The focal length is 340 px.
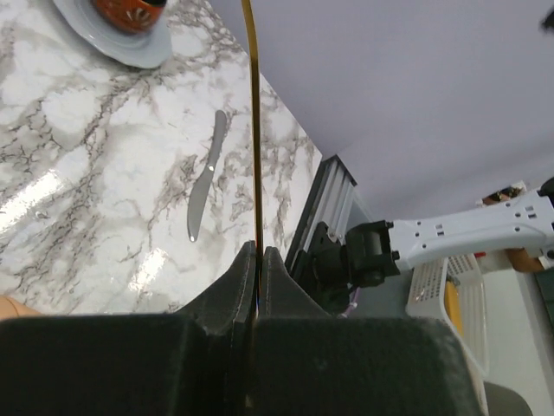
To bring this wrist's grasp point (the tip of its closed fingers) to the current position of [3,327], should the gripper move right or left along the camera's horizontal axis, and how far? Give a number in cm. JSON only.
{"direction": "left", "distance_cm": 2.1}

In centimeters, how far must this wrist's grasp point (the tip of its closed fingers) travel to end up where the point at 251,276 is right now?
4.4

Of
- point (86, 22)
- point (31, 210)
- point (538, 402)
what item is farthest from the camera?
point (538, 402)

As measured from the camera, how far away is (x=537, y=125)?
61.1cm

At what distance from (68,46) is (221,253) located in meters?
0.290

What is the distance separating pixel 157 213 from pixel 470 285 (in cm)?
97.0

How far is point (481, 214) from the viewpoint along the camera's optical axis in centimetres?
43.9

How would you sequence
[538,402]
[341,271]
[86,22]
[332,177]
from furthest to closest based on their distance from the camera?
[538,402]
[332,177]
[341,271]
[86,22]

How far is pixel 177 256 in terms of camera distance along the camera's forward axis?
15.20 inches

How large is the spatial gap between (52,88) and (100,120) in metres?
0.051

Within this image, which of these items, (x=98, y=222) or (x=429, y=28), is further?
(x=429, y=28)

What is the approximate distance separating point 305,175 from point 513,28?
16.11 inches

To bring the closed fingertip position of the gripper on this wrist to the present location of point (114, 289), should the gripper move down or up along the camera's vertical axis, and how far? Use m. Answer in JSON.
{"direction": "down", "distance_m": 0.054}

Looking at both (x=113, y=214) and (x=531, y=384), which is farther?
(x=531, y=384)

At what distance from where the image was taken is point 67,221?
0.308 metres

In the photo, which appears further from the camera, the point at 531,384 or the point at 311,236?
the point at 531,384

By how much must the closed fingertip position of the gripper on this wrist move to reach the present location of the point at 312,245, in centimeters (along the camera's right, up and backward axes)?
(6.4, -4.0, -44.8)

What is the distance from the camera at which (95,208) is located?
332mm

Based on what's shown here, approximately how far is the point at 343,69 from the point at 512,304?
1.953m

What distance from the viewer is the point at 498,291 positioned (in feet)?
6.000

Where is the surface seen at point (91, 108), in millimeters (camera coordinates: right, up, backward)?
(-203, 111, -363)

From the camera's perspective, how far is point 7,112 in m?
0.300

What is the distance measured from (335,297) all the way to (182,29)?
501 mm

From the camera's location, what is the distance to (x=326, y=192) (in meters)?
0.708

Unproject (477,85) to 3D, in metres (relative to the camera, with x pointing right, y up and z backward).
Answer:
(0.353, 0.225, -0.597)

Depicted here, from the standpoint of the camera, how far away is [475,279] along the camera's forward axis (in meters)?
1.007

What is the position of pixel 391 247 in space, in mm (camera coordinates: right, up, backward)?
(158, -50, -477)
